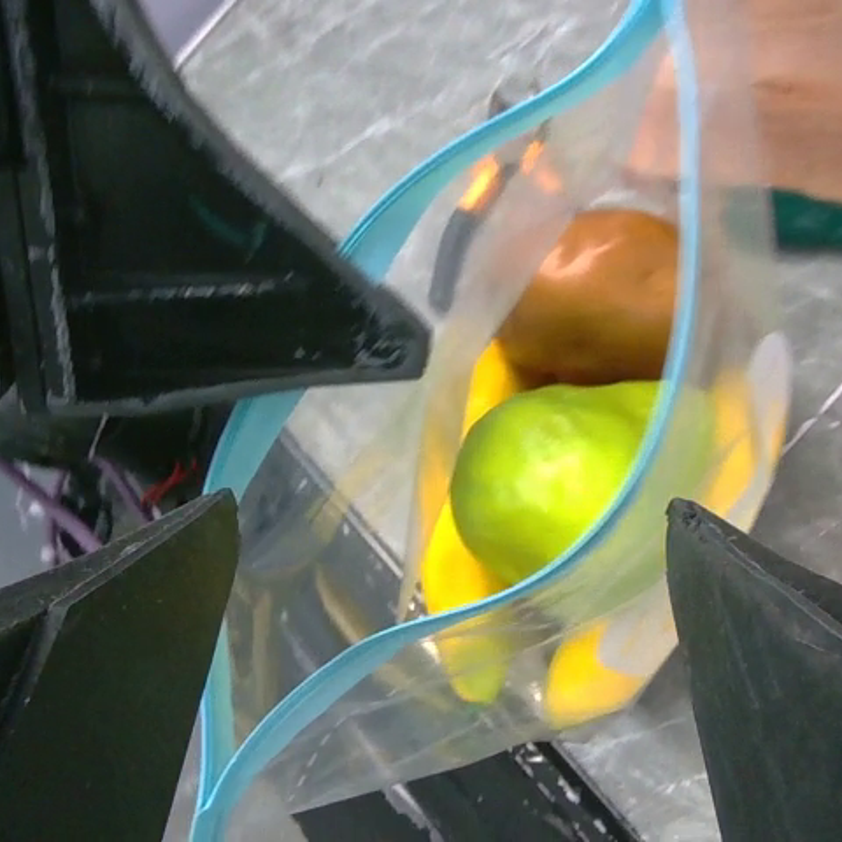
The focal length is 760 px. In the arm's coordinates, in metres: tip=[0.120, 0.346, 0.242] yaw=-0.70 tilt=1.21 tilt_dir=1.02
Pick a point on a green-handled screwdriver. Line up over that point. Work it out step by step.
Green-handled screwdriver: pixel (816, 227)
Spot straight below the gripper: (551, 559)
Error right in the image ≈ 0.093 m
Error up in the image ≈ 0.166 m
Image right, in the arm's axes = (cos(yaw), sin(yaw)) = (cos(-0.70), sin(-0.70)) = (0.765, -0.644)
Image up, in the arm's axes = (-sin(yaw), cos(yaw)) = (0.644, 0.765)
Move = error right × image right + error up × image up = 0.093 × (0.765, -0.644) + 0.166 × (0.644, 0.765) = (0.178, 0.067) m
Target = tip + move = (0.120, 0.346) + (0.178, 0.067) = (0.298, 0.413) m
Distance to move = √(0.178² + 0.067²) = 0.190 m
Lined up before moving (within 0.02 m)? 0.190 ≥ 0.02, so no
